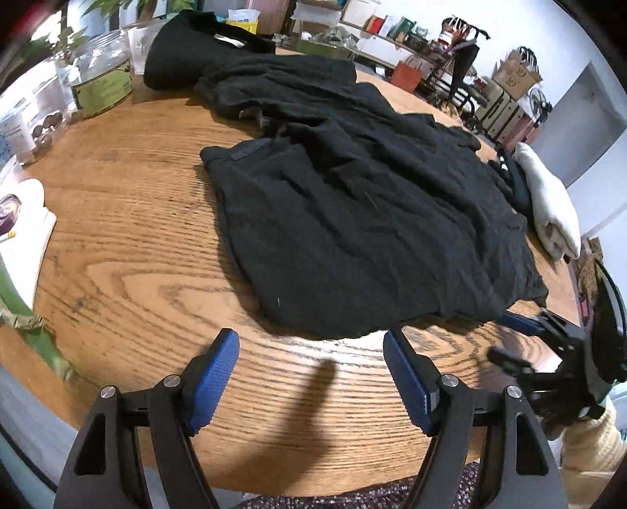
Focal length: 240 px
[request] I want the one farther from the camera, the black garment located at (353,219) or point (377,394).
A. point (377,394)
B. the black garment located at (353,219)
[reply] B.
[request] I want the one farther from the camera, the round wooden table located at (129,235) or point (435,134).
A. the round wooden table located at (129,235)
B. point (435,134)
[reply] B.
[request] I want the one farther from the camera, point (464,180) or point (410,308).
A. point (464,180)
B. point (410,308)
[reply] A.
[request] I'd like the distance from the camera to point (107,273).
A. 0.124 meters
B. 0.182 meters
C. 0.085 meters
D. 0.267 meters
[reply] A.
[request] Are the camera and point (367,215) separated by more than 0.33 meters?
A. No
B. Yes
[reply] A.
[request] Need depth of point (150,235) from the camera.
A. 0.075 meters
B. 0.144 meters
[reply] B.
